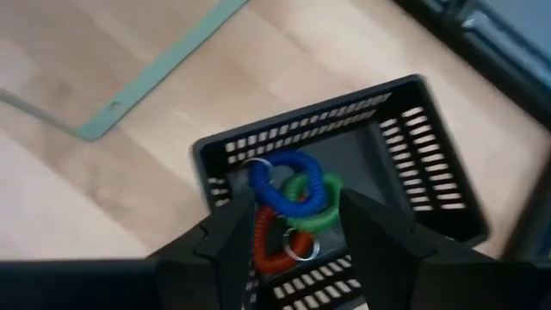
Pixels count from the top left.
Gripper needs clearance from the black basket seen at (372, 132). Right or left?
Left

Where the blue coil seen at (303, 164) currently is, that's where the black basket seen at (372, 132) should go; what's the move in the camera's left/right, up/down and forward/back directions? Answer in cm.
Left: 5.8 cm / down: 2.5 cm / back: 2.6 cm

